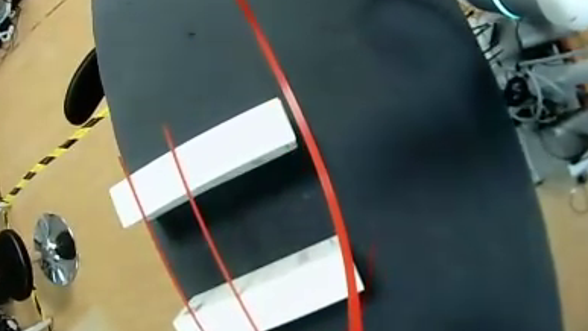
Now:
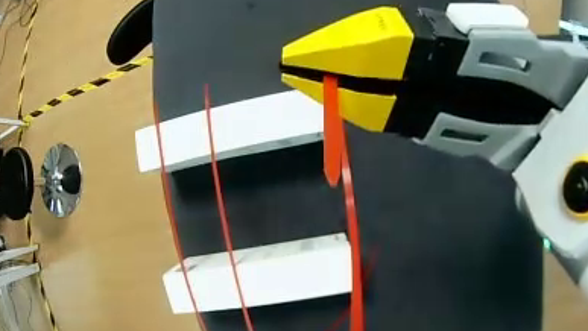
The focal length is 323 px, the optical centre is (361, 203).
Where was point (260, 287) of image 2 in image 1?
[268, 310]
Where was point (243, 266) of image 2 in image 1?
[247, 293]
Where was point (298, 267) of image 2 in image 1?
[300, 282]
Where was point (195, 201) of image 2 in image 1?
[186, 239]
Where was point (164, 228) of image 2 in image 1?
[162, 275]
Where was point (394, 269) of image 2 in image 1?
[395, 259]
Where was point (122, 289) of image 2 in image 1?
out of view
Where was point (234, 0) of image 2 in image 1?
[175, 34]
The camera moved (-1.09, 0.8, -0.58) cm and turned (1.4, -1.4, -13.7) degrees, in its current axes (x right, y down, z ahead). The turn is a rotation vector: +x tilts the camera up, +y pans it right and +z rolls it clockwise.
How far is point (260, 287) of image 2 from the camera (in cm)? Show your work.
Match in image 1: (268, 310)
Lens distortion: too large to triangulate
Depth by eye ≈ 41.3 cm
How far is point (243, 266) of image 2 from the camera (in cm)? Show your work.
Match in image 1: (247, 293)
Lens distortion: too large to triangulate
Depth by eye ≈ 41.1 cm
